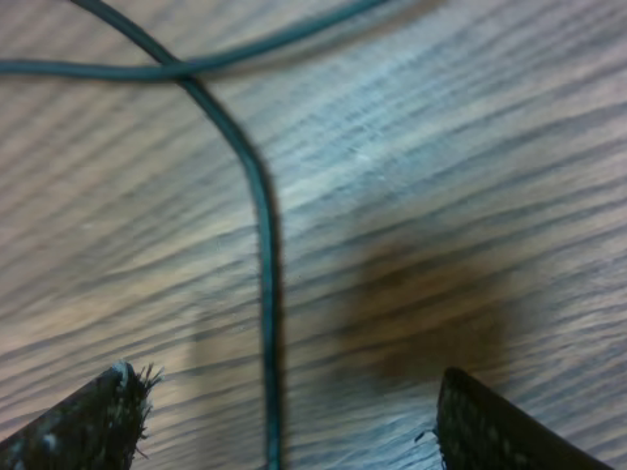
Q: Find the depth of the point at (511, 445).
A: Depth: 67 millimetres.
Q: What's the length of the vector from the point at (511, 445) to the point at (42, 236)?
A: It's about 142 millimetres.
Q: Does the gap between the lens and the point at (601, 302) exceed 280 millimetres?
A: No.
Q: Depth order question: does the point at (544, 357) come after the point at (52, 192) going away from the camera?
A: No.
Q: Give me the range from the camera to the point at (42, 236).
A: Somewhere near 135 millimetres.
